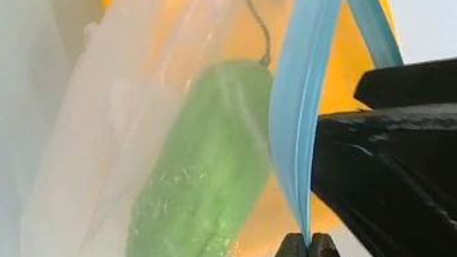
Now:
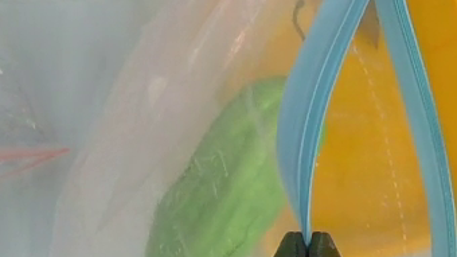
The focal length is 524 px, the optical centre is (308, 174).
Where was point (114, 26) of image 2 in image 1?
out of view
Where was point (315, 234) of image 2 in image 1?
on the gripper
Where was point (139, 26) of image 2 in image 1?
out of view
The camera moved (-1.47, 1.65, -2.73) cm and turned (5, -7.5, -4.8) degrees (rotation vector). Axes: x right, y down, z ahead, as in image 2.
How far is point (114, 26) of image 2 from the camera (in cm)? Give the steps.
Match in image 1: out of view, so can't triangulate
Estimated depth ≈ 41.6 cm
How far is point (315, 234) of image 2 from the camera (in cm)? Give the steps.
Match in image 1: it moves with the camera, so can't triangulate
Estimated depth ≈ 14.0 cm
